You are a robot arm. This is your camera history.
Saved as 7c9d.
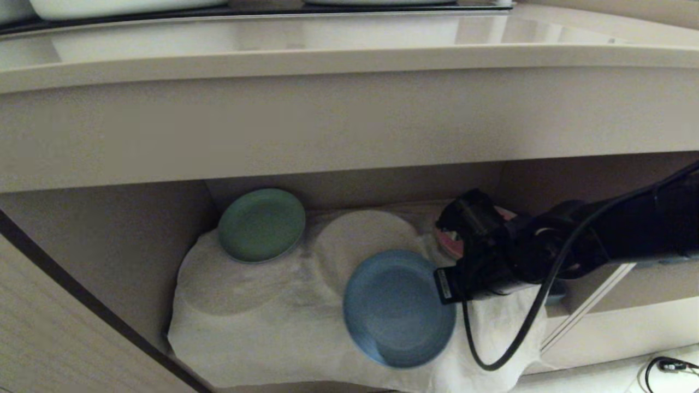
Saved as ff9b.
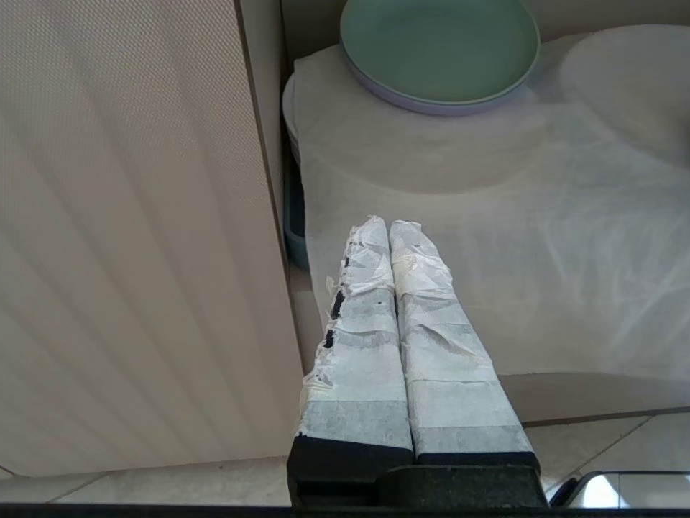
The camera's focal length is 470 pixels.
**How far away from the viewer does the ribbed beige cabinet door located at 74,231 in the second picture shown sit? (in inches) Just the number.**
11.4

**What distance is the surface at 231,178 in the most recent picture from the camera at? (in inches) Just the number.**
10.4

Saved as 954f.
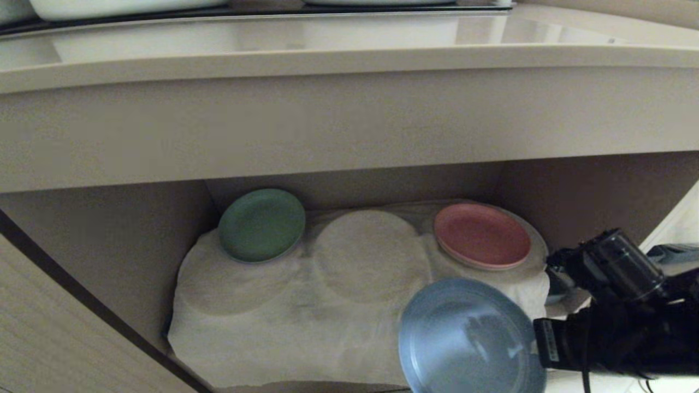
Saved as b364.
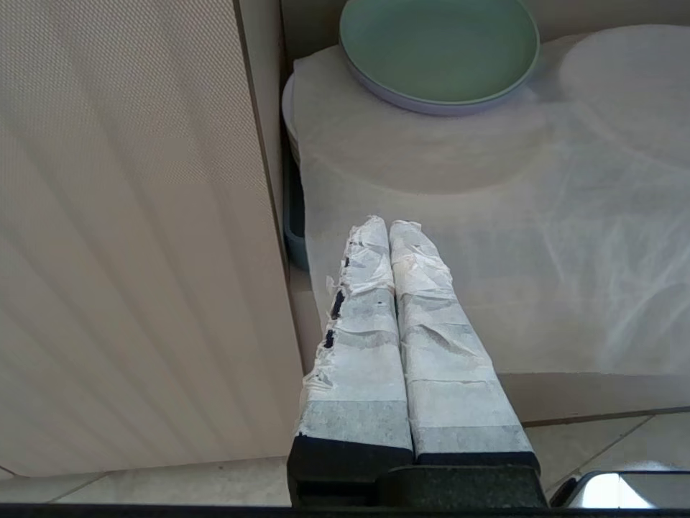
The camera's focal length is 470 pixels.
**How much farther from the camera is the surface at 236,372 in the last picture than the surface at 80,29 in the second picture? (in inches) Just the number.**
10.1

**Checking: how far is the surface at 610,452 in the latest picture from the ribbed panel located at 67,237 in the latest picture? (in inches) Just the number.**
30.5

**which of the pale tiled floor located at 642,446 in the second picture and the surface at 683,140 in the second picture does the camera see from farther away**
pale tiled floor located at 642,446 in the second picture

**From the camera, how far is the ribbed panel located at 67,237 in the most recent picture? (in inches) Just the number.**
11.6

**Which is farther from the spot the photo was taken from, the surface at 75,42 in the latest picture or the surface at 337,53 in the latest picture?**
surface at 337,53 in the latest picture

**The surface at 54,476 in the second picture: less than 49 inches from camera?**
Yes.

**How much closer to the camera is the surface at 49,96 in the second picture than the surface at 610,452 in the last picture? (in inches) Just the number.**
19.1

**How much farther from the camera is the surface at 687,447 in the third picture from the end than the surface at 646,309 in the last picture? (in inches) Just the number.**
10.9

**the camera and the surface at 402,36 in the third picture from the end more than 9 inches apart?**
Yes.

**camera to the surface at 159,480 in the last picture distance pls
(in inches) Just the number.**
28.3

